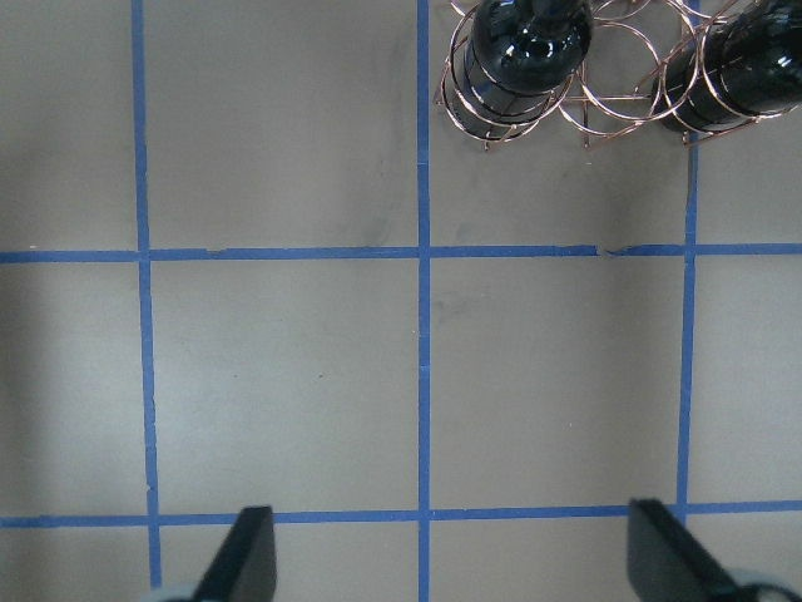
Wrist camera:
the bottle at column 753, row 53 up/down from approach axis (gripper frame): Up by 19.2 centimetres
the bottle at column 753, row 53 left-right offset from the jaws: Right by 20.3 centimetres
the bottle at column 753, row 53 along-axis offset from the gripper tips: 21.1 centimetres
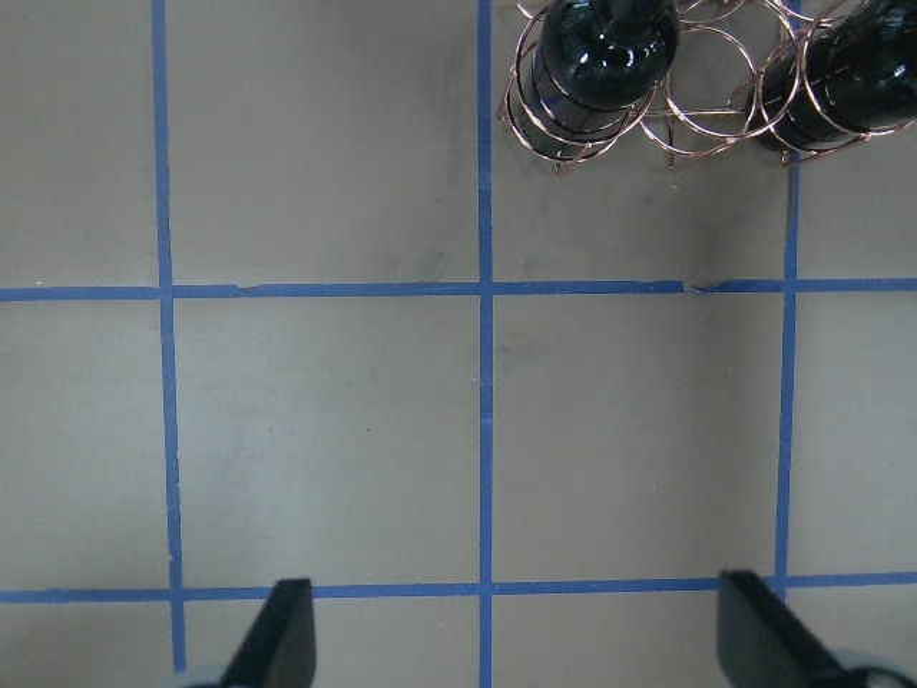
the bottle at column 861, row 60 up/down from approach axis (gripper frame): Up by 19.2 centimetres
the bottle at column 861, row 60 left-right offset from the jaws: Right by 20.3 centimetres
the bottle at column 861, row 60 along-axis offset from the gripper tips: 21.2 centimetres
